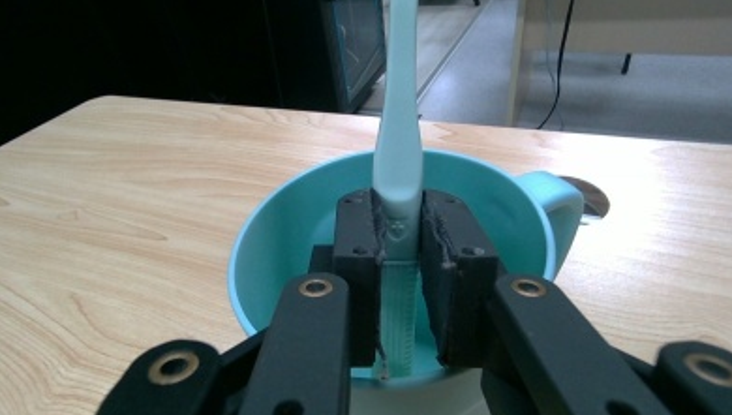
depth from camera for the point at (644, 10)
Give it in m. Looks like 1.061 m.
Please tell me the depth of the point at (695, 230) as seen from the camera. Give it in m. Close to 0.227 m.
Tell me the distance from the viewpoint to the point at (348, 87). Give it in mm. Maybe 1597 mm.
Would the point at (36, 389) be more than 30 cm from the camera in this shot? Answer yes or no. No
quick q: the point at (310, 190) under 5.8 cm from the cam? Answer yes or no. No
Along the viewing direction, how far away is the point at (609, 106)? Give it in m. About 1.596 m.
